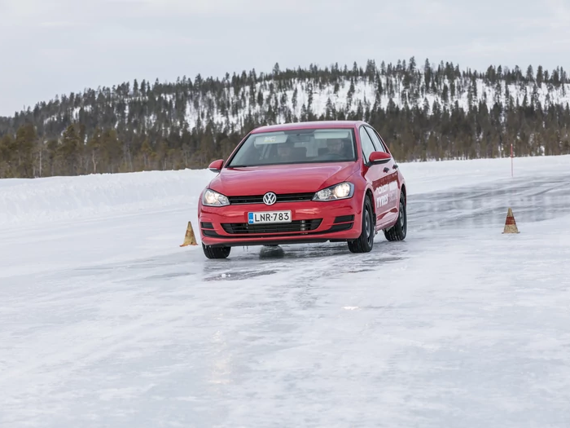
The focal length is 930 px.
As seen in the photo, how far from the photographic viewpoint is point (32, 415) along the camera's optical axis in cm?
433

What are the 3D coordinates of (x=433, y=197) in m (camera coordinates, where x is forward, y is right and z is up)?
(24.98, 3.98, 0.44)

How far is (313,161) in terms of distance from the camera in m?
11.8

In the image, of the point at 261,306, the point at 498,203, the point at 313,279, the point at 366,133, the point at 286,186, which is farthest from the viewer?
the point at 498,203

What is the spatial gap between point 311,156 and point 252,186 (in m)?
1.37

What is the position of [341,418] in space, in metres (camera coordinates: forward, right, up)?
(4.09, 0.25, -0.89)

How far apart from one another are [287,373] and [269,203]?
5803 millimetres

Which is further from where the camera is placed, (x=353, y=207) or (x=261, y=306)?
(x=353, y=207)

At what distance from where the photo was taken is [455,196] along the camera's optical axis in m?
24.8

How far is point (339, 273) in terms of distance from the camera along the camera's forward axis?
9411 mm

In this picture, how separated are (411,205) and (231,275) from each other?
1276 cm

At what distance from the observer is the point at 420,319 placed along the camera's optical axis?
6557 mm

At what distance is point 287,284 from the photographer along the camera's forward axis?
8.64 m

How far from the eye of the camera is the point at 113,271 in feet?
34.4

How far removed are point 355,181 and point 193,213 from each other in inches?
415

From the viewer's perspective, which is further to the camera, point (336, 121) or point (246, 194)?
point (336, 121)

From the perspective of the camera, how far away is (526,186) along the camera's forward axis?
29.3 m

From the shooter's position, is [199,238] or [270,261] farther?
[199,238]

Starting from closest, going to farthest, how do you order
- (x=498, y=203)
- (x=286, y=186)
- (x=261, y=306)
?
(x=261, y=306), (x=286, y=186), (x=498, y=203)

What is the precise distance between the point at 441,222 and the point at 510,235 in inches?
124

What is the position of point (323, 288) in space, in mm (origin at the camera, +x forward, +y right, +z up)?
(8357, 346, -663)

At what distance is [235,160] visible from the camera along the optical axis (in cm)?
1218

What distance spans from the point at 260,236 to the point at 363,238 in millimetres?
1273
